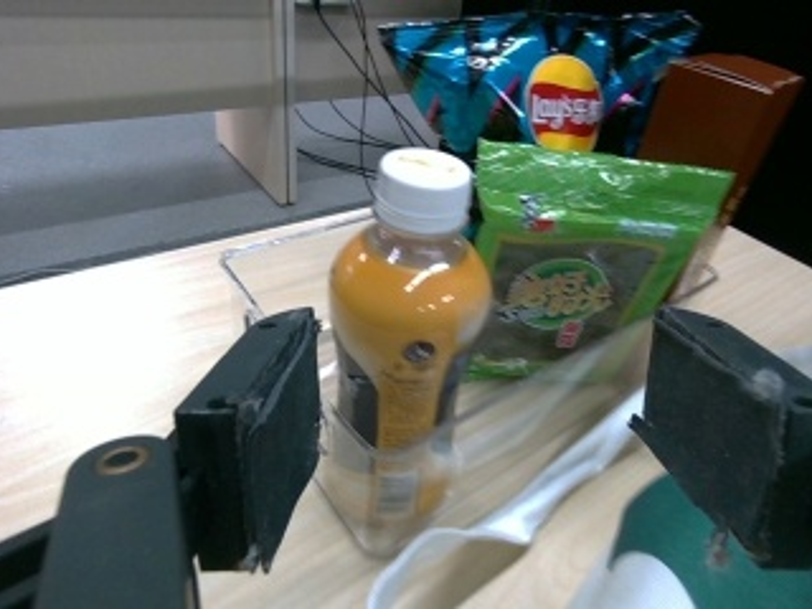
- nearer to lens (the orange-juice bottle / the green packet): the orange-juice bottle
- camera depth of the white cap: 17.1cm
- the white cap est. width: 3.0cm
